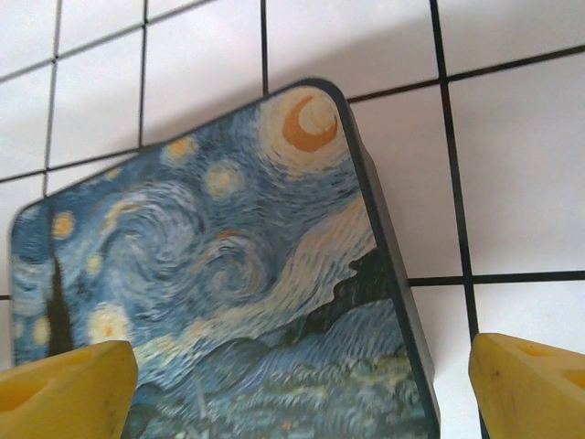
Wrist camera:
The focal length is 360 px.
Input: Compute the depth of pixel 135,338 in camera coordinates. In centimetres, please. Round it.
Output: Close to 14 centimetres.
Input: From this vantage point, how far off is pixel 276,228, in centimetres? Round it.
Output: It's roughly 12 centimetres from the lens.
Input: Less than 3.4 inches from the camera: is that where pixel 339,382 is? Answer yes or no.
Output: No.
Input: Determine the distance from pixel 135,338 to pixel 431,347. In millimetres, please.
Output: I'd say 128 millimetres.
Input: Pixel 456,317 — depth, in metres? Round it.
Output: Around 0.16 metres.
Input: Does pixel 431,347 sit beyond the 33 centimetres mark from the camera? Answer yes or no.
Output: No.
